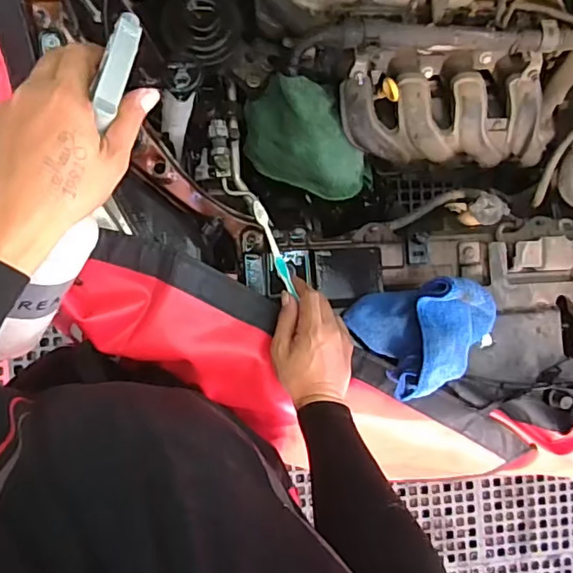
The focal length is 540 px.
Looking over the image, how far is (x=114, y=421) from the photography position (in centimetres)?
39.0

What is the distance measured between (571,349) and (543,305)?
69 millimetres

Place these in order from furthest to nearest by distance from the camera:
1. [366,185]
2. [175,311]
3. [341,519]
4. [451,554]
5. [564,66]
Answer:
[451,554], [366,185], [564,66], [175,311], [341,519]

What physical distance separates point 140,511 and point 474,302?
45.3 centimetres

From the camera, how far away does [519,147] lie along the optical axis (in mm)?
792

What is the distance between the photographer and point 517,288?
726 millimetres

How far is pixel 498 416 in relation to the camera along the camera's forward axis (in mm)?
677

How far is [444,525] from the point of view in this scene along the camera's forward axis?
1.424 m

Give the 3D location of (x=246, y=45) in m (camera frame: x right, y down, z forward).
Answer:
(-0.057, -0.348, 0.789)

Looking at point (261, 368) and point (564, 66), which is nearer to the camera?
point (261, 368)

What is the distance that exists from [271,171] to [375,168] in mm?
170

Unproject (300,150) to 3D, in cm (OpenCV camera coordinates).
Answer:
(2.0, -18.7, 75.1)

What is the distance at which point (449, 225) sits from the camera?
83.0cm

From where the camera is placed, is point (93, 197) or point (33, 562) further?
point (93, 197)

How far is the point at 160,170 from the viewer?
25.25 inches

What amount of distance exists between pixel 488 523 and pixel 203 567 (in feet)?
4.384

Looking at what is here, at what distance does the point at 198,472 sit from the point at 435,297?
0.347 metres

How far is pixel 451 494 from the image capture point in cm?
142.5

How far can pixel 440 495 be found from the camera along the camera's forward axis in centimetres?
142.7

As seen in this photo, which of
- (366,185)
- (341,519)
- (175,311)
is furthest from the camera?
(366,185)

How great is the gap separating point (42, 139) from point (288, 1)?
1.495 feet

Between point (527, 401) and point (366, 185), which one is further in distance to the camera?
point (366, 185)

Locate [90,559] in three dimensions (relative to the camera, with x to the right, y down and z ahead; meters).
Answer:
(-0.100, 0.140, 0.279)
